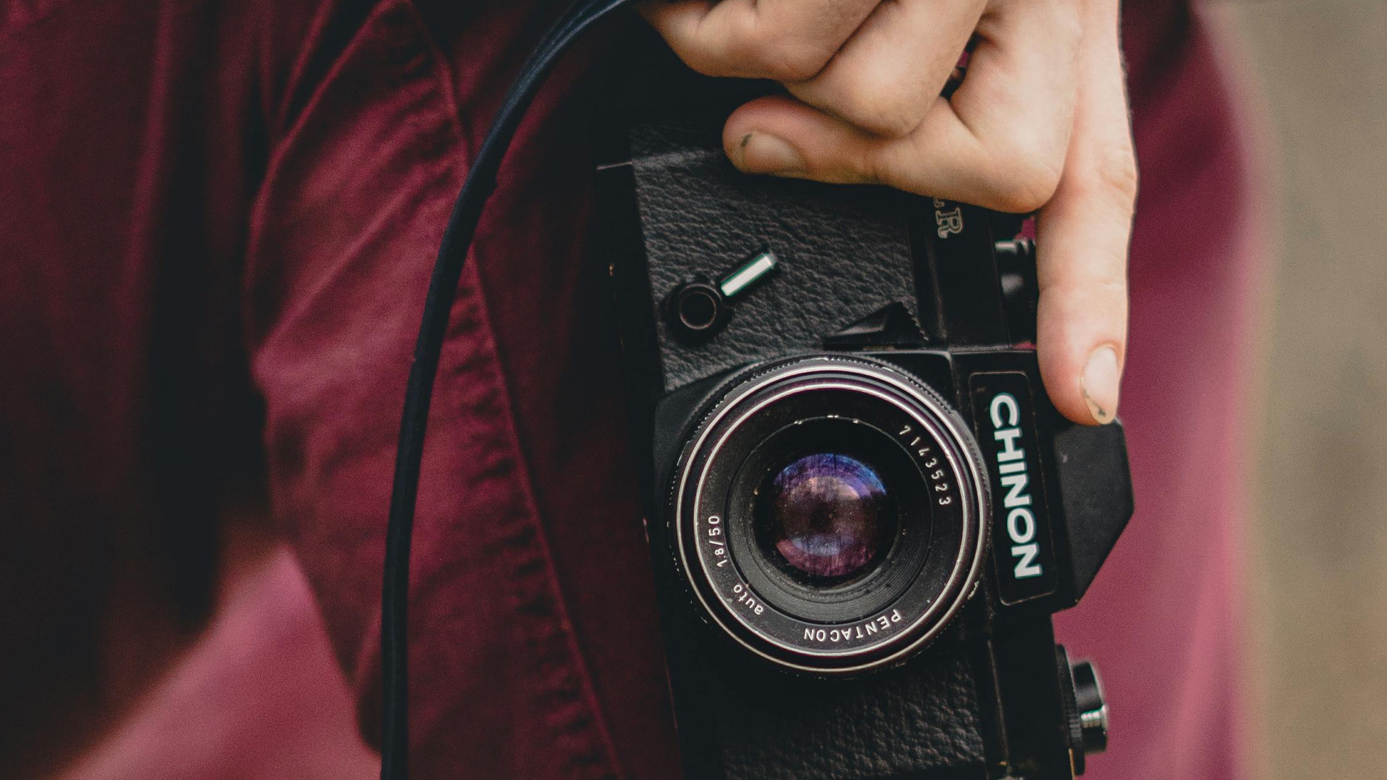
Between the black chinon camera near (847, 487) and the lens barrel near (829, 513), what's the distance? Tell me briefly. Close to 0.6 centimetres.
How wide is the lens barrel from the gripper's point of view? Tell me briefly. Close to 6.1 centimetres.
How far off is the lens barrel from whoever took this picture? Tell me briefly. Approximately 60.1 centimetres.
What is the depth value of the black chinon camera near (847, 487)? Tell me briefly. It's roughly 60.1 centimetres from the lens.
